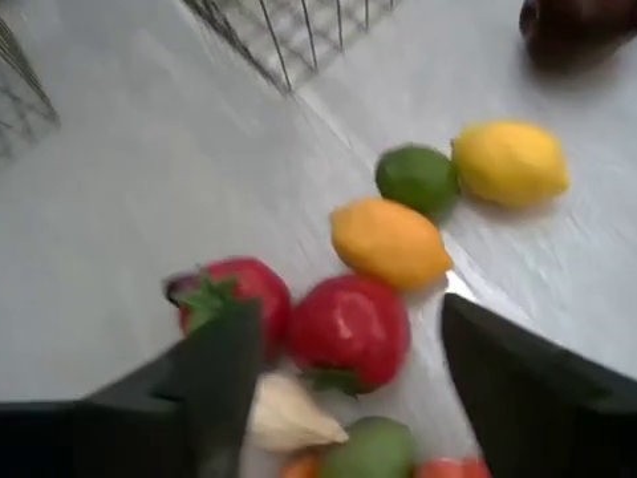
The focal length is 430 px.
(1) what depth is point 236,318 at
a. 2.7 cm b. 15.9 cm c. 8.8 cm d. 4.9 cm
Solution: c
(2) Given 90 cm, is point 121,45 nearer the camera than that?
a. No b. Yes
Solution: b
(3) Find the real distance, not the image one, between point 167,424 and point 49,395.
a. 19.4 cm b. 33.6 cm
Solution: b
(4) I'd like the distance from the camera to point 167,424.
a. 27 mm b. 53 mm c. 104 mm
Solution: b
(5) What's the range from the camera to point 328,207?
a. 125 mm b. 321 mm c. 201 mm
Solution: b
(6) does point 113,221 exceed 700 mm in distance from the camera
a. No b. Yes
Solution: a
